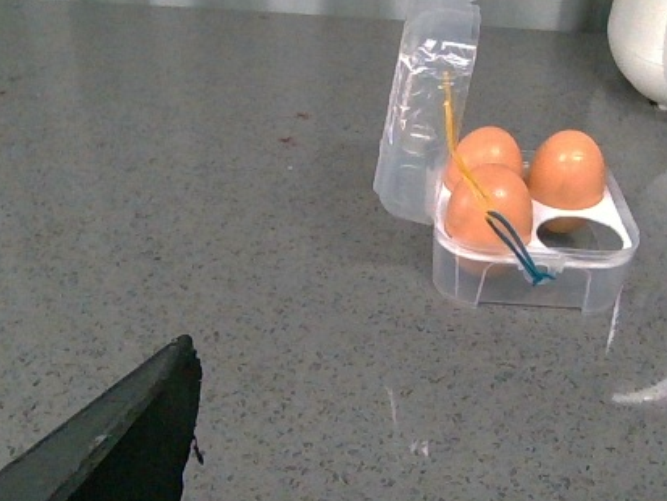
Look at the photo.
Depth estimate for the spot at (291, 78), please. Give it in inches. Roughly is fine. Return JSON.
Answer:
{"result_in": 23}
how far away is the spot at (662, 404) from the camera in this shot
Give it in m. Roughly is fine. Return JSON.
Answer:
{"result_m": 0.26}
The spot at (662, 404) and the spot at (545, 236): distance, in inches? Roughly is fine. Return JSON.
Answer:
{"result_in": 4}
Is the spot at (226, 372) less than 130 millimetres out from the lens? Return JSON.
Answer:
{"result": false}
